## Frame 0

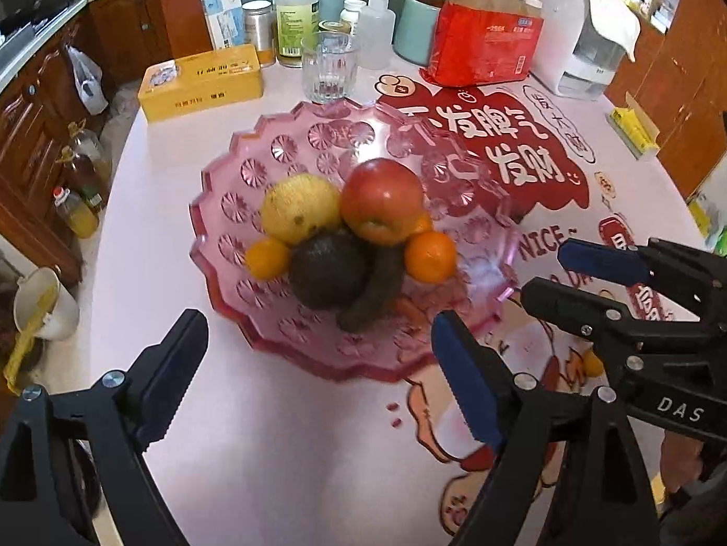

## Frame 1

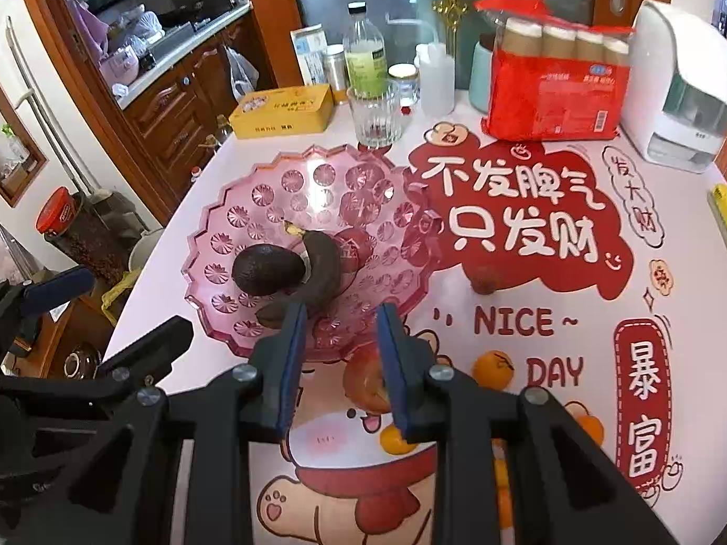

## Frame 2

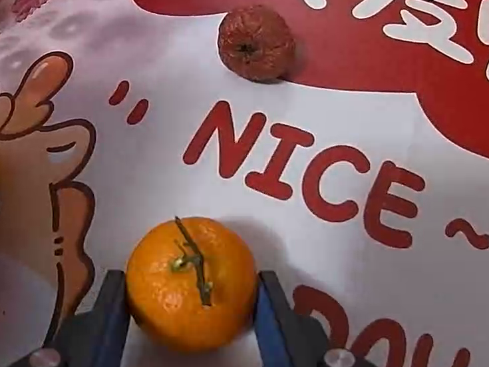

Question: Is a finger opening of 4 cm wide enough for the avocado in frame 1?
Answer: no

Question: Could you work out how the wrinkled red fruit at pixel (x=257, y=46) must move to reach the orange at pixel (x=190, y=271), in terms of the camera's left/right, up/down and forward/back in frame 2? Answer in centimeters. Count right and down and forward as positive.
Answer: (-2.6, +7.5, -4.6)

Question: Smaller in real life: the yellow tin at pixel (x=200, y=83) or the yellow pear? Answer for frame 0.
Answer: yellow pear

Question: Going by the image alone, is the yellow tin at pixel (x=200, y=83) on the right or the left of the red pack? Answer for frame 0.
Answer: left

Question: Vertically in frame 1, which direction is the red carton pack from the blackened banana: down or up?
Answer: up

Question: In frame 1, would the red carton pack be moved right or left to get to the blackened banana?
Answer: left

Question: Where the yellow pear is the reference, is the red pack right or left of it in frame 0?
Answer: right

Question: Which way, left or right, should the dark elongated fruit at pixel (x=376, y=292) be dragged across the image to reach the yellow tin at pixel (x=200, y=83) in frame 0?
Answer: left

